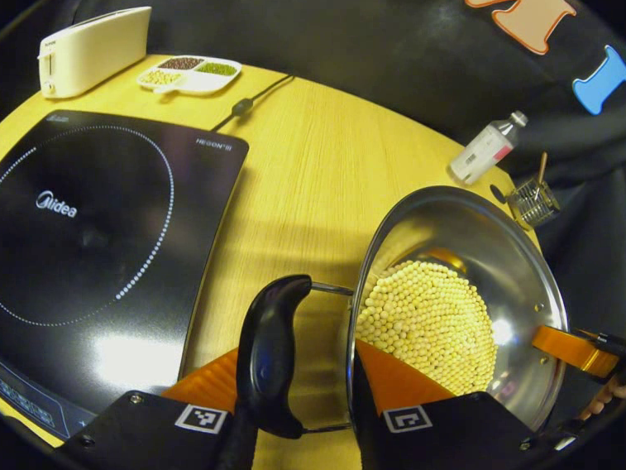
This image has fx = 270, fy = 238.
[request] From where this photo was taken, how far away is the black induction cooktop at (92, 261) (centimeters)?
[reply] 13.2 cm.
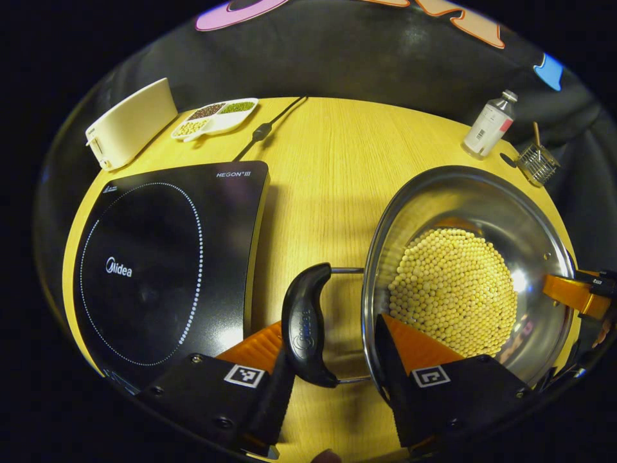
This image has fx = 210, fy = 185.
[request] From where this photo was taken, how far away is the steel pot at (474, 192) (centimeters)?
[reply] 14.8 cm.
